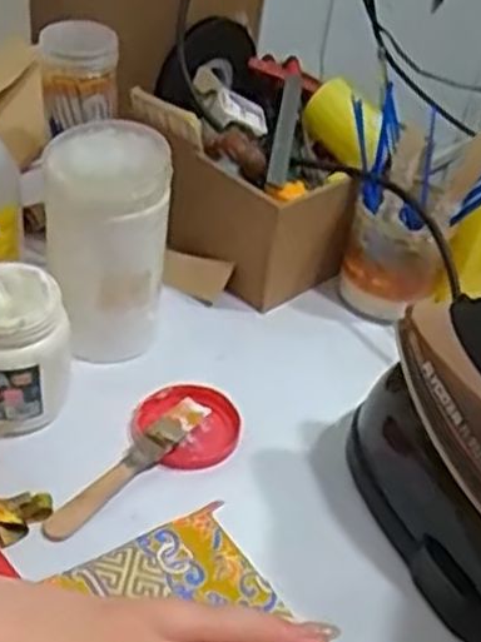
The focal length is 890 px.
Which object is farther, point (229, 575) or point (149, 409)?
point (149, 409)

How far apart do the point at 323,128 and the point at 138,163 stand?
0.807 feet

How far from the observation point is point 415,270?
70.3 cm

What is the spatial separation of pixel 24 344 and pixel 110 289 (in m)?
0.088

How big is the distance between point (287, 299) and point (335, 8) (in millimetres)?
403

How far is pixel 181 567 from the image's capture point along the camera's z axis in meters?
0.311

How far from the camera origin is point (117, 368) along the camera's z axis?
0.651 meters

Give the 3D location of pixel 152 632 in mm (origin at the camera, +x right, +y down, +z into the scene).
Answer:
(-27, 95, 262)

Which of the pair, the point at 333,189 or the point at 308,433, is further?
the point at 333,189

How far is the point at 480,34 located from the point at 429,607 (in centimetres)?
121.8

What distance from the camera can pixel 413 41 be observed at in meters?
1.411

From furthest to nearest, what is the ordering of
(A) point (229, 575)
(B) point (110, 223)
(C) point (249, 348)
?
(C) point (249, 348) → (B) point (110, 223) → (A) point (229, 575)

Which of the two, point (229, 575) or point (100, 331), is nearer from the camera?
point (229, 575)

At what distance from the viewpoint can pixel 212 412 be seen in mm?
609

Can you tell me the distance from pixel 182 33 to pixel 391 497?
405mm

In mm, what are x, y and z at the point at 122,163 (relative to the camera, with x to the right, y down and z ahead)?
(-78, -102, 593)

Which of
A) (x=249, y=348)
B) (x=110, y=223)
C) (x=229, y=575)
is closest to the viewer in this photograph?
(x=229, y=575)

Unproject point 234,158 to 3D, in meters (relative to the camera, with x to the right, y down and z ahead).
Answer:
(-0.005, -0.122, 0.700)

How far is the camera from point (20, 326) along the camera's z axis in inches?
21.26

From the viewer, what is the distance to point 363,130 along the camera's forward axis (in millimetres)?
706

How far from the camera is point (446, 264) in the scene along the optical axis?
2.251ft

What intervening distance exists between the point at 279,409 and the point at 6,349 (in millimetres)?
198

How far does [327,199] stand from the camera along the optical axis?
697mm
